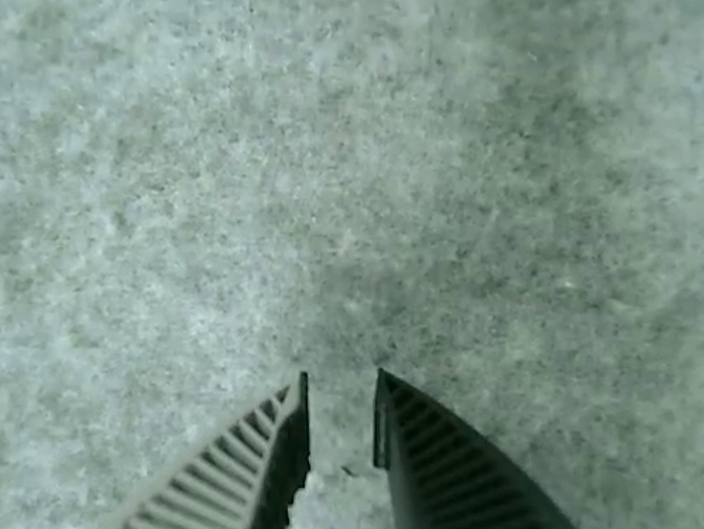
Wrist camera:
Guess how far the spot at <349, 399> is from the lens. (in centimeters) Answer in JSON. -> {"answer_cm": 14.6}
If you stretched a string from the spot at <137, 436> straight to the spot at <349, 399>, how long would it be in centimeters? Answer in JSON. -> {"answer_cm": 4.8}
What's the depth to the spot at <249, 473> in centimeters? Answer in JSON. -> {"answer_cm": 9.6}
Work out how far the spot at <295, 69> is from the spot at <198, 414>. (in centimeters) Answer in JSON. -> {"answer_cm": 8.2}
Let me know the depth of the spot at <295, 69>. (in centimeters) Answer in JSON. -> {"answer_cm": 15.0}
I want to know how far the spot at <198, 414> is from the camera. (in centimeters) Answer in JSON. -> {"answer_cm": 14.5}
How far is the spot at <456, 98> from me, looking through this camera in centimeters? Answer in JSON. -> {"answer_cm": 15.0}
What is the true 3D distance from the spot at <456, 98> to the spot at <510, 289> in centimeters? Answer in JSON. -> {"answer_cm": 4.7}
